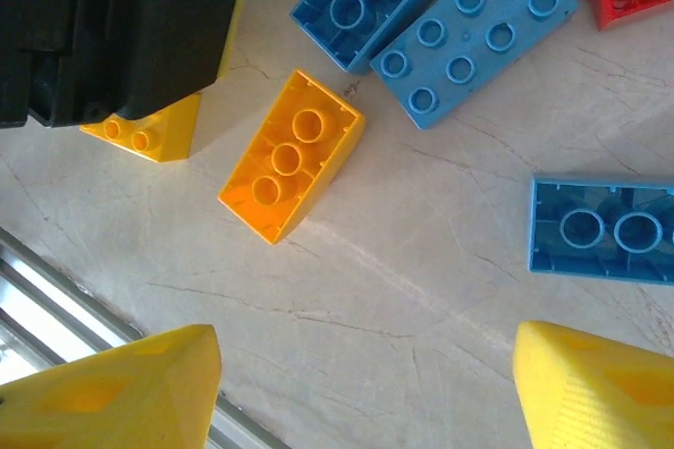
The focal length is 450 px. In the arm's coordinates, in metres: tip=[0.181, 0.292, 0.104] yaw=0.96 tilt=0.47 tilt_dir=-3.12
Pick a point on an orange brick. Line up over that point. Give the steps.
Orange brick: at (292, 157)
Going straight down, the gripper lands at: (430, 246)
Gap right in the picture ≈ -0.052 m
Gap up in the picture ≈ 0.037 m
Picture right, in the arm's axes = (cos(yaw), sin(yaw)) = (cos(0.96), sin(0.96)) = (0.574, 0.819)
Picture up, in the arm's axes = (-sin(yaw), cos(yaw)) = (-0.819, 0.574)
Move = gap right × picture right + gap up × picture up = -0.052 × (0.574, 0.819) + 0.037 × (-0.819, 0.574) = (-0.060, -0.021) m
New position = tip + move = (0.181, 0.292) + (-0.060, -0.021) = (0.121, 0.271) m
Distance to move = √((-0.060)² + (-0.021)²) = 0.064 m
Lined up already (within 0.02 m)? 0.064 ≥ 0.02, so no
